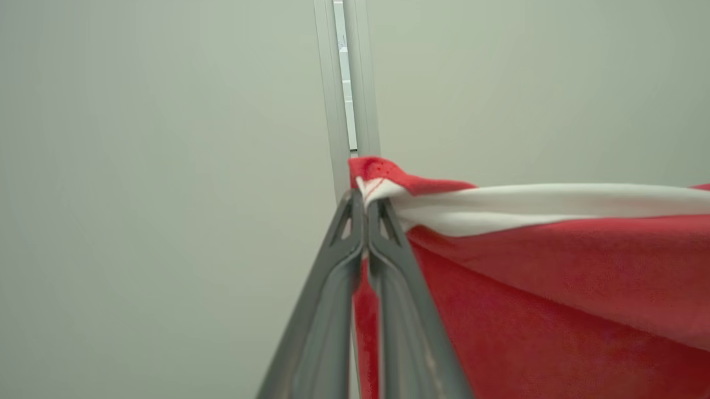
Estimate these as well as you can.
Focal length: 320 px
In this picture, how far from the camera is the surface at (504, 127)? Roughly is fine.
57 centimeters.
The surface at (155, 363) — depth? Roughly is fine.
48 centimeters.
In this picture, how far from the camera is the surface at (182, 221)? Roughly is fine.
47 centimeters.
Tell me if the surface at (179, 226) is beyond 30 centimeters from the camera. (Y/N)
Y.
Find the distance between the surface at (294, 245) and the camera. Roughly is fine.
51 centimeters.
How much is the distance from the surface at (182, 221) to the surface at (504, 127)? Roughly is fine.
56 centimeters.
